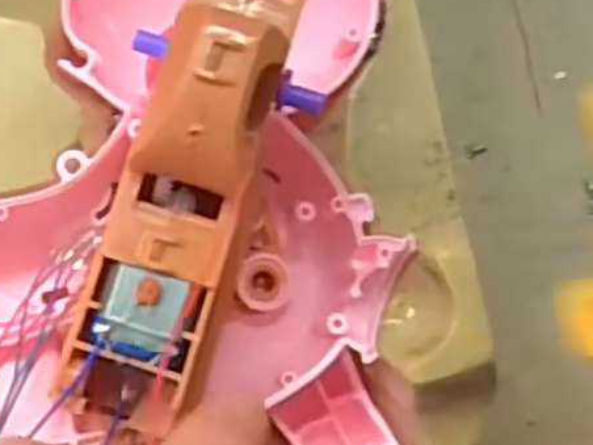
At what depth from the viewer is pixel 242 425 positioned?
0.140 metres

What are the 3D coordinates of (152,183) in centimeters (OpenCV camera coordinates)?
(-2.8, -0.8, 17.2)

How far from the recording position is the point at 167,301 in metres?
0.169

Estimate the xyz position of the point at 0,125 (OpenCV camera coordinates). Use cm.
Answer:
(-6.7, -2.2, 19.9)

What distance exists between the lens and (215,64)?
0.522ft

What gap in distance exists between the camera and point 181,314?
168 millimetres

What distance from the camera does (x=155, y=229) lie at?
167 mm

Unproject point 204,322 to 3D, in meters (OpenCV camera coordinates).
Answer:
(-0.017, 0.018, 0.168)

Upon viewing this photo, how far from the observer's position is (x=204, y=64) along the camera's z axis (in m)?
0.159

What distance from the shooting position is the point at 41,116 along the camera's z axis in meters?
0.201

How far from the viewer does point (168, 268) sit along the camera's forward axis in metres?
0.168

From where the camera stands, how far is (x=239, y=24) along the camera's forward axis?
0.531 feet
